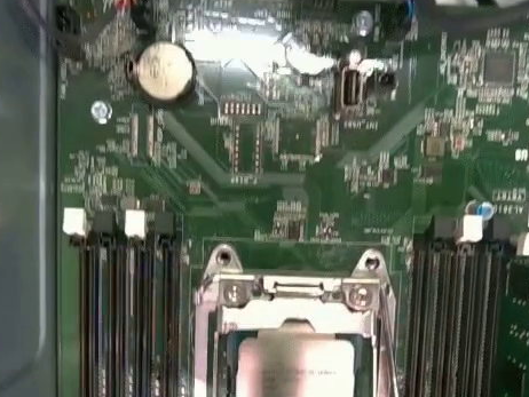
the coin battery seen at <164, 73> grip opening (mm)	21
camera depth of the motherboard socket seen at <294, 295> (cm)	16.9
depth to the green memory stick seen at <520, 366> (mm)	158
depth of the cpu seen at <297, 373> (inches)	6.7
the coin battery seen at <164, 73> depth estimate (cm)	16.1
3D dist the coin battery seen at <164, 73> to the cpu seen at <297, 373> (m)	0.120
